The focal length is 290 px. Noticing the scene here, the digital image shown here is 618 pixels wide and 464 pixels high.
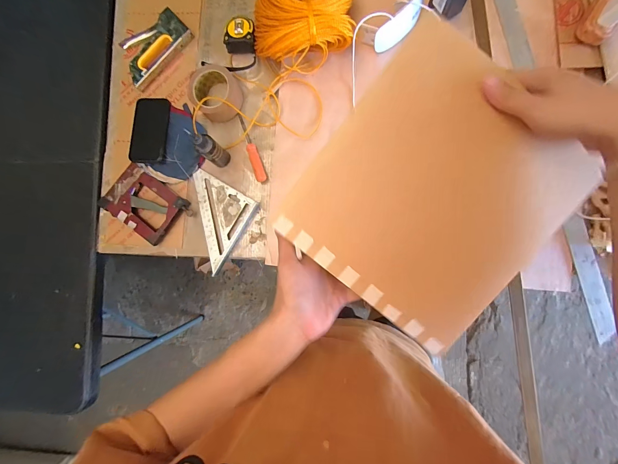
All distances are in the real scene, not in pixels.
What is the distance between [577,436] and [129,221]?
1.88 m

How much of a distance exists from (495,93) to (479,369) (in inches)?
54.13

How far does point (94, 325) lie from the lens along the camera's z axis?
0.71 metres

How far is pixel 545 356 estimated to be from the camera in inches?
51.57

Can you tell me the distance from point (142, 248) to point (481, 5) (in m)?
0.89

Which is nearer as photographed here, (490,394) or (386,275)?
(386,275)

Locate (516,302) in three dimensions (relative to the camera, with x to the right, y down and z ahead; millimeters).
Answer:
(412, 139, 579)

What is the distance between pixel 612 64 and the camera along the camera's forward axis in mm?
560

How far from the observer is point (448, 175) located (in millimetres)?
378

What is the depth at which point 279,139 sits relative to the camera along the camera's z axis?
640 mm

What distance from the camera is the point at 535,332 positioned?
132.3cm

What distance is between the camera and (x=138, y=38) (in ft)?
2.23

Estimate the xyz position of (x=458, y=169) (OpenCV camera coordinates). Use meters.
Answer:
(0.189, -0.079, 0.369)

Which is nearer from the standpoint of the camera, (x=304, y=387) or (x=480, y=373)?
(x=304, y=387)

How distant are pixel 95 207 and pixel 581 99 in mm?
863

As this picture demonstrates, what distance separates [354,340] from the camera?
1.481 ft

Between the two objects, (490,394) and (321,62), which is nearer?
(321,62)

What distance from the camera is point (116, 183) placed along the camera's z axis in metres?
0.65

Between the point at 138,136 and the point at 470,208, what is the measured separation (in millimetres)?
678

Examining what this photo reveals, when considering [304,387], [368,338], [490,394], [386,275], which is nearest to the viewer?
[304,387]

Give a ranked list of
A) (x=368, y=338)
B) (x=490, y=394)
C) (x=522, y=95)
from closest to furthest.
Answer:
1. (x=522, y=95)
2. (x=368, y=338)
3. (x=490, y=394)

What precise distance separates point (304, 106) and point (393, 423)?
58.1 cm

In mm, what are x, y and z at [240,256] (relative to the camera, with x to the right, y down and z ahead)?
(-150, 53, 638)
